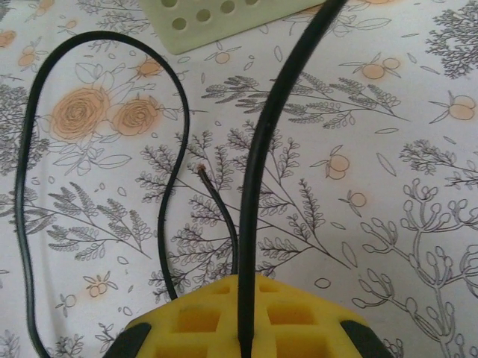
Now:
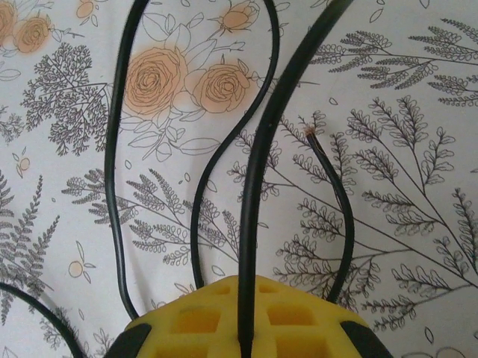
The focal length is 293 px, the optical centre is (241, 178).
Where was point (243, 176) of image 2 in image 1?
[148, 181]
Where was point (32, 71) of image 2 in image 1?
out of view
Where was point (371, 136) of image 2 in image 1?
[244, 146]
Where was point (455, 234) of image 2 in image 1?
[301, 211]
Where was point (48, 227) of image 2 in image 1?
out of view
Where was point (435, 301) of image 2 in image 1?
[288, 262]
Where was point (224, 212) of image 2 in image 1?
[131, 211]
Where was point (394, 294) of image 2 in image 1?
[260, 261]
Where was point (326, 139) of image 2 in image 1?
[212, 150]
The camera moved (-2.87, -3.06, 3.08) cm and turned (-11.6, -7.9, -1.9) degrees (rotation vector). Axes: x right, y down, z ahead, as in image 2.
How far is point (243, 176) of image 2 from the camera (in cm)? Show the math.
Match in image 1: (148, 181)
Lens distortion: small
With the camera's turn undone = (148, 181) rotated by (11.6, 7.9, 1.9) degrees = (191, 119)
Parallax in y = 119 - 176 = -57 px
Pixels from centre = 119 - 178 = -59 px
Depth = (focal length * move down - pixels from centre * move ahead) / parallax = (293 * (-3.06) - (-59) * 3.08) / (-57) = (-896.58 - (-181.72)) / (-57) = -714.86 / (-57) = 12.5 cm
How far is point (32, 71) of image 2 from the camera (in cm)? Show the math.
Match in image 1: out of view, so can't triangulate
Depth ~ 18.3 cm
